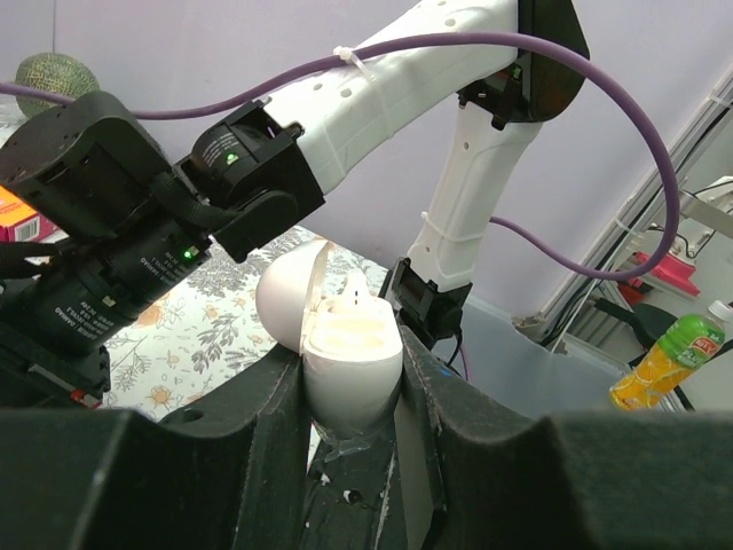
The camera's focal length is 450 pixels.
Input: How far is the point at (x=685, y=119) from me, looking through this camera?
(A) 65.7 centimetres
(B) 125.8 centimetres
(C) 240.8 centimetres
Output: (A)
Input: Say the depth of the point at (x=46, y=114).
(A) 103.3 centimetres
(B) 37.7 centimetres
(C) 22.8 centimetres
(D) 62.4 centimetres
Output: (C)
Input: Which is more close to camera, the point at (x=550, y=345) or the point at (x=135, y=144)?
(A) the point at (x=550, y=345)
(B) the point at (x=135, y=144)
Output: (B)
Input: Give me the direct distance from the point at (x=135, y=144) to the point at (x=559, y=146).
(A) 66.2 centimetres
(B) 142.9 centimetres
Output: (A)
